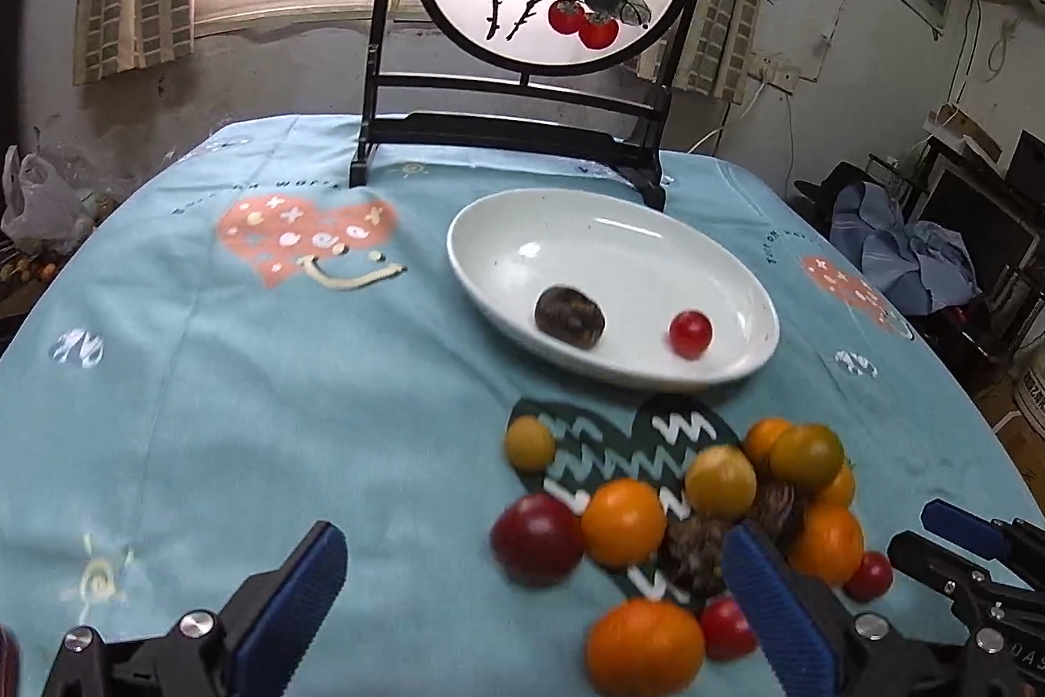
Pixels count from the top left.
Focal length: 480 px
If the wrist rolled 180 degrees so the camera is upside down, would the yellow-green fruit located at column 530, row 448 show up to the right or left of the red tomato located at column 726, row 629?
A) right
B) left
A)
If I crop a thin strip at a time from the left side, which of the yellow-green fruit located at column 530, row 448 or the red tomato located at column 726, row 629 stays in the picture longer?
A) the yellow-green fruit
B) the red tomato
B)
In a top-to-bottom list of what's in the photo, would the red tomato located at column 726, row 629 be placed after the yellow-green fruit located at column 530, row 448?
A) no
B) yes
B)
